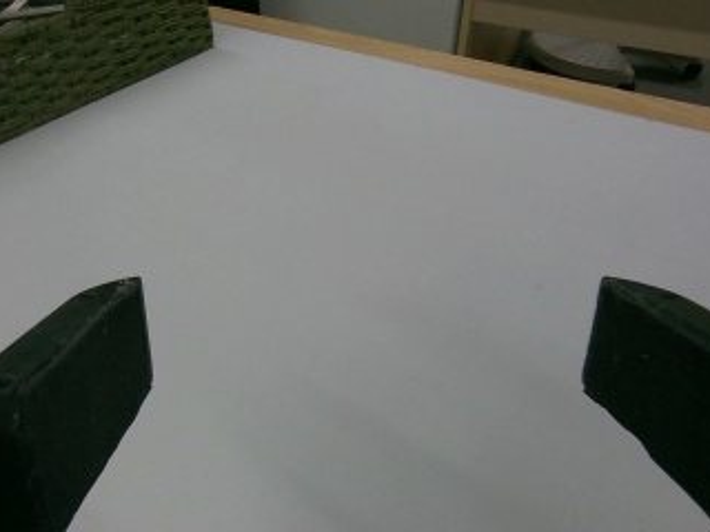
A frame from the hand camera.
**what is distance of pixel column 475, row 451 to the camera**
around 19.4 cm

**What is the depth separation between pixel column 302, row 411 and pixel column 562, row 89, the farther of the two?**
around 23.8 cm

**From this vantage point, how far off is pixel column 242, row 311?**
around 24.5 cm

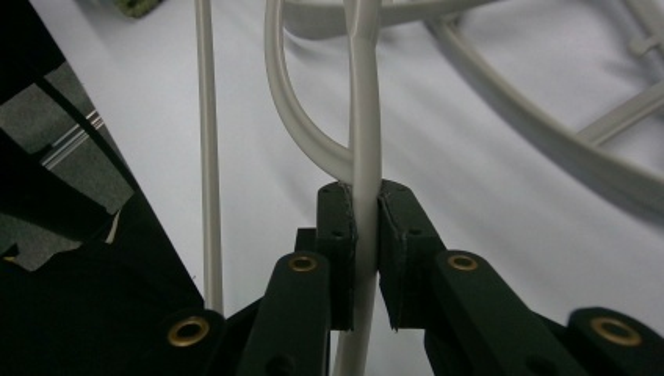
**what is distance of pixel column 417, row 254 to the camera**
around 7.7 cm

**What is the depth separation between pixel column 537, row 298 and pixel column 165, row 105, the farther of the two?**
around 9.6 cm

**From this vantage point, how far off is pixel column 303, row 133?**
around 13.0 cm

